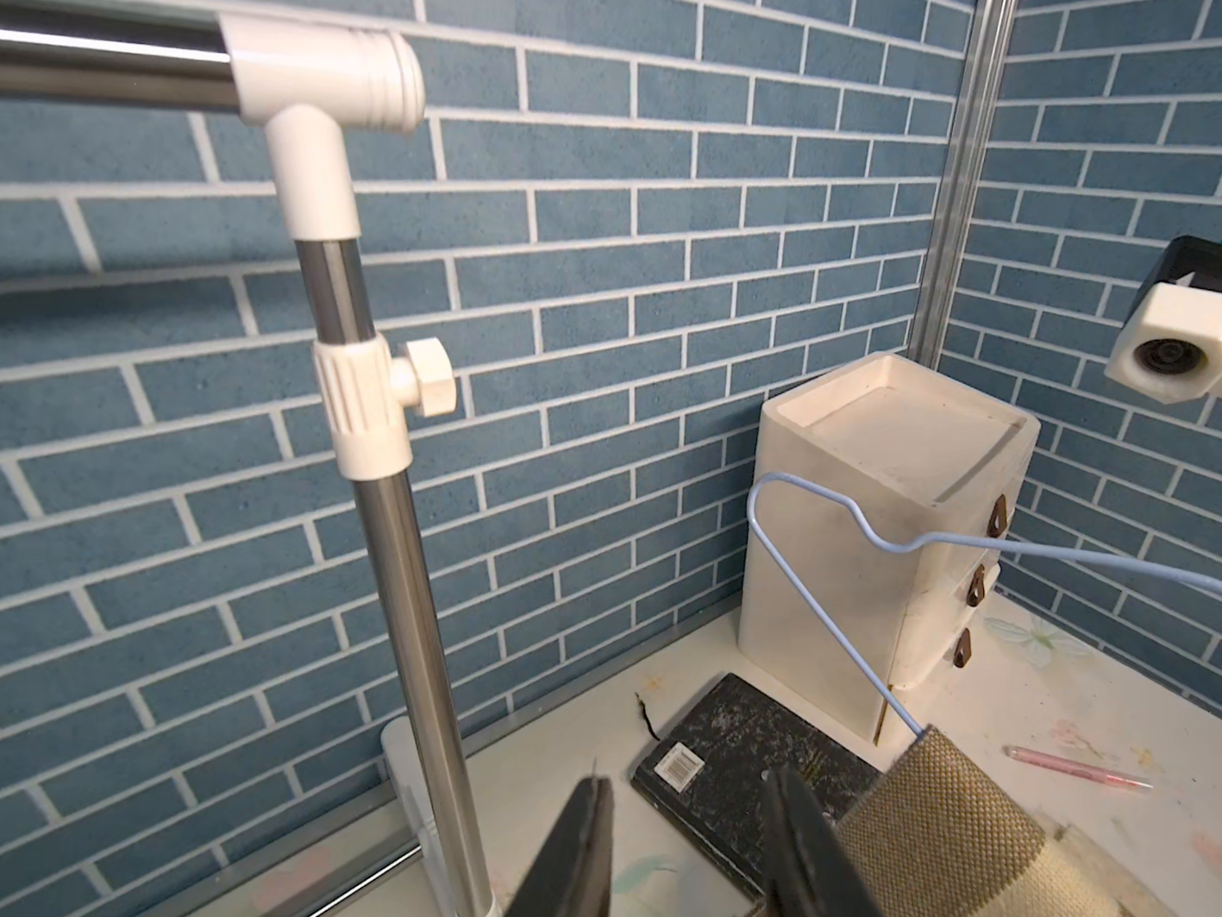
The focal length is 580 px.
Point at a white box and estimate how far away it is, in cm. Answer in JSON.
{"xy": [888, 433], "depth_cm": 59.1}
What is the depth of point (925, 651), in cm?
53.9
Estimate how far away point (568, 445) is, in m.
0.529
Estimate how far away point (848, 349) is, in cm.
74.4
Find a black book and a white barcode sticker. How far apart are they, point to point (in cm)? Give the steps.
Black book: at (738, 735), depth ≈ 54.5 cm
White barcode sticker: at (681, 764), depth ≈ 51.9 cm
Difference in the image plane ≈ 5.4 cm
Depth difference = 54.5 − 51.9 = 2.6 cm
Total distance = √(difference in the image plane² + depth difference²) = √(5.4² + 2.6²) = 6.0 cm
